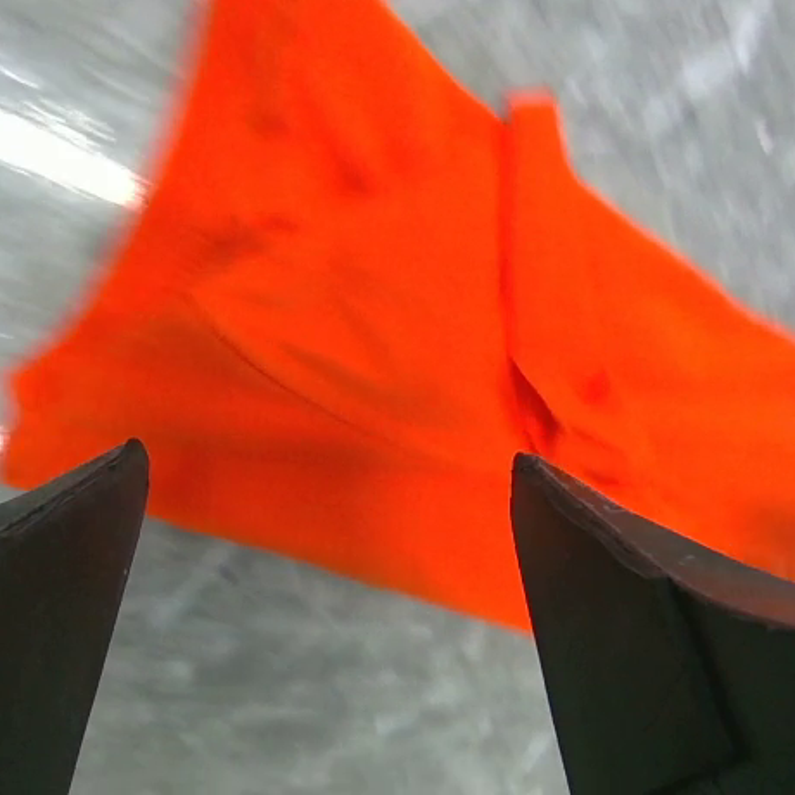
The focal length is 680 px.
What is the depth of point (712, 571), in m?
0.084
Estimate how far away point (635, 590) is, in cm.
8.4
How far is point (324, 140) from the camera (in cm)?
23.1
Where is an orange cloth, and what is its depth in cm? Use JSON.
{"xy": [368, 294], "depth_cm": 24.2}
